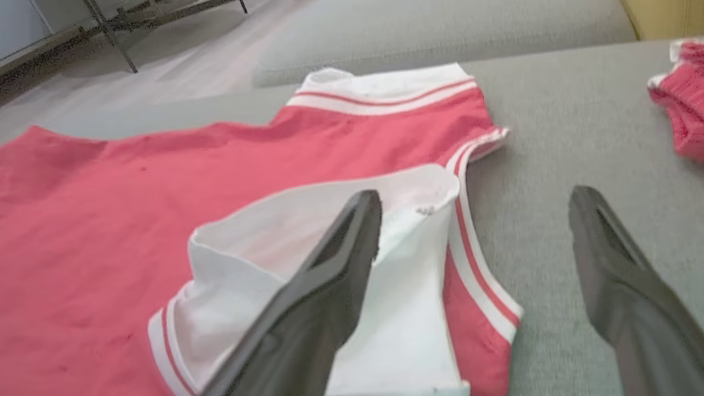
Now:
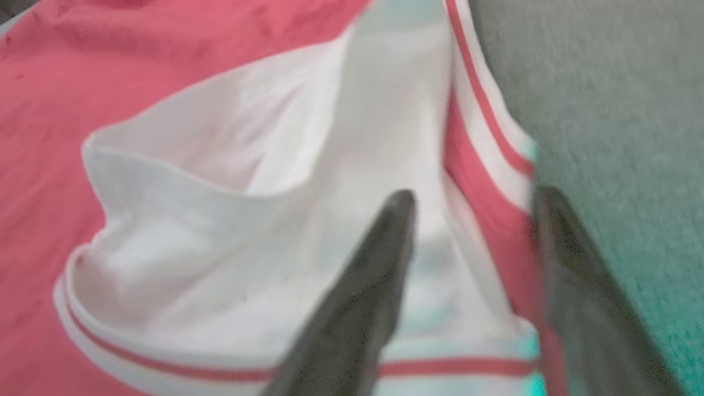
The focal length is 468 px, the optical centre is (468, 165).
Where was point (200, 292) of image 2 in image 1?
out of view
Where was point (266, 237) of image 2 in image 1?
out of view
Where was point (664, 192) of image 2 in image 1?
out of view
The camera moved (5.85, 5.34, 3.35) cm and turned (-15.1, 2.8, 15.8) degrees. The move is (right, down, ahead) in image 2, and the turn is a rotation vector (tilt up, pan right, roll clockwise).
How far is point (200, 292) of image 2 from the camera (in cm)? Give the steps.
In image 1: out of view, so can't triangulate
Depth by eye ≈ 13.4 cm
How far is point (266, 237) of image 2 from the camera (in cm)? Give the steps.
In image 1: out of view, so can't triangulate
Depth by eye ≈ 13.2 cm
